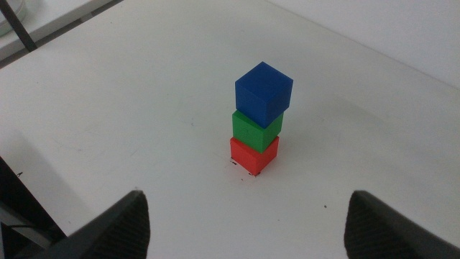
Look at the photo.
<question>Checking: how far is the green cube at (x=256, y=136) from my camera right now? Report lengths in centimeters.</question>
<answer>Looks like 41.2cm.</answer>
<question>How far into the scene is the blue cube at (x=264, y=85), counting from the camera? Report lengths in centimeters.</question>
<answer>Maybe 37.0cm.</answer>
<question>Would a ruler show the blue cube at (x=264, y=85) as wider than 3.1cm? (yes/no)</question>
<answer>yes</answer>
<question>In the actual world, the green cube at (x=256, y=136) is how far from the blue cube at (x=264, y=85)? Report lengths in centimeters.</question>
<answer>That's roughly 7.2cm.</answer>
